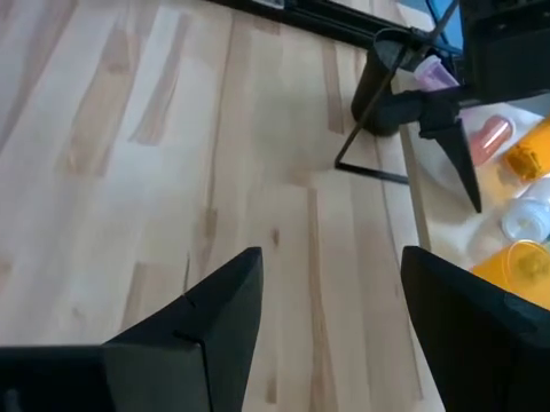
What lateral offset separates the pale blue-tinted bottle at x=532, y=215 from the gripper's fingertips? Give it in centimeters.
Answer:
15.6 cm to the right
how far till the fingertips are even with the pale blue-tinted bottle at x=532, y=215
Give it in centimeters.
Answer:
roughly 15.5 cm
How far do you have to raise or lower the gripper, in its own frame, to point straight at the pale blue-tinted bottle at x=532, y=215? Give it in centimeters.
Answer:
4.9 cm down
